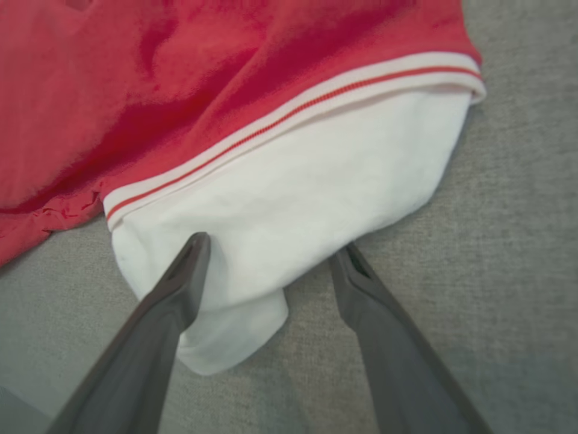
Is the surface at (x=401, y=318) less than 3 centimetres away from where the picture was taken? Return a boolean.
False
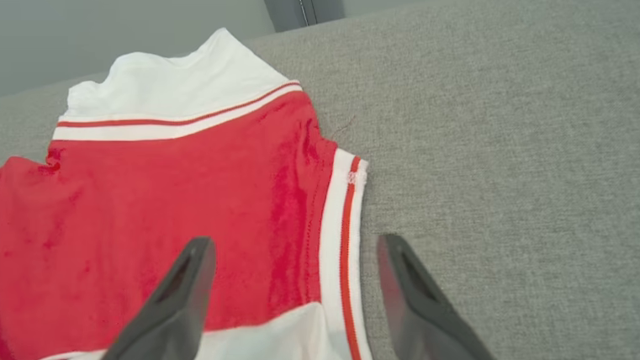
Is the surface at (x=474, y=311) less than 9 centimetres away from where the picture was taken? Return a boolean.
False
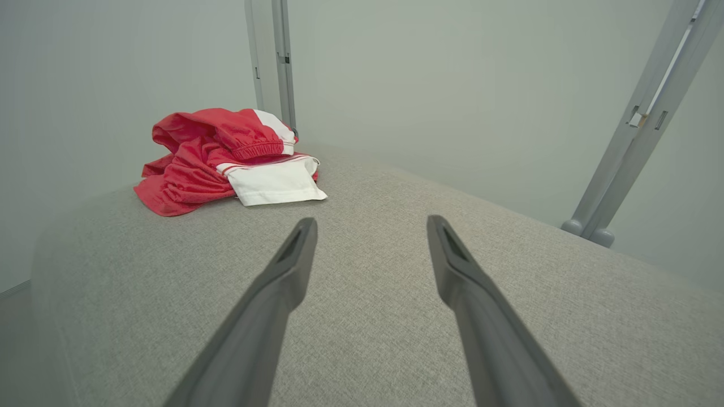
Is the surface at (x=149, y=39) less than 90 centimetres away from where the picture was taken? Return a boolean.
True
